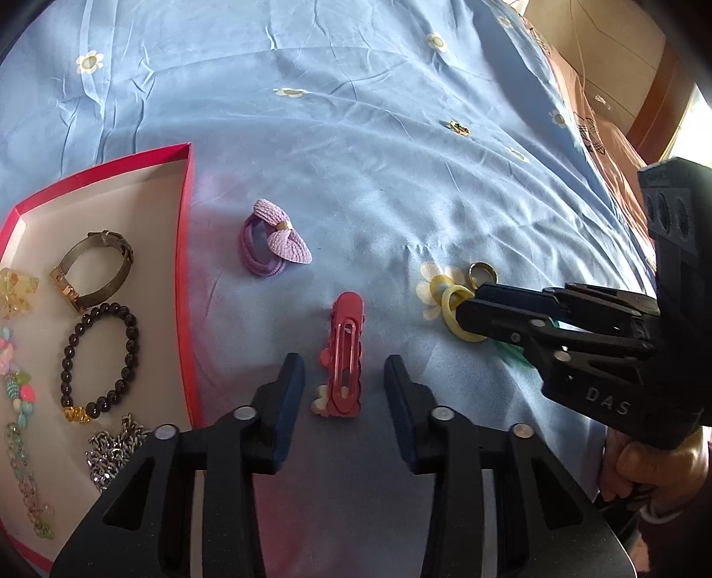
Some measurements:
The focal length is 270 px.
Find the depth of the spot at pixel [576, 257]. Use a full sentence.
Measured from the camera, the spot at pixel [576, 257] is 20.4 centimetres away.
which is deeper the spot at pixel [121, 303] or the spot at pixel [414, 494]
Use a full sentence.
Of the spot at pixel [121, 303] and the spot at pixel [414, 494], the one with the larger depth is the spot at pixel [121, 303].
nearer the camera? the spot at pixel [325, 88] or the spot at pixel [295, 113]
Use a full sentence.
Of the spot at pixel [325, 88] and the spot at pixel [295, 113], the camera is closer to the spot at pixel [295, 113].
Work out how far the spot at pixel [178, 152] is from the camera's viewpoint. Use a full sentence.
The spot at pixel [178, 152] lies at roughly 17.0 centimetres from the camera.
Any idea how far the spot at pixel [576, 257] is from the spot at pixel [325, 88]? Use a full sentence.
The Euclidean distance from the spot at pixel [576, 257] to the spot at pixel [325, 88] measures 36.6 centimetres.
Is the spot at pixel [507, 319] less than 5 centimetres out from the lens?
no
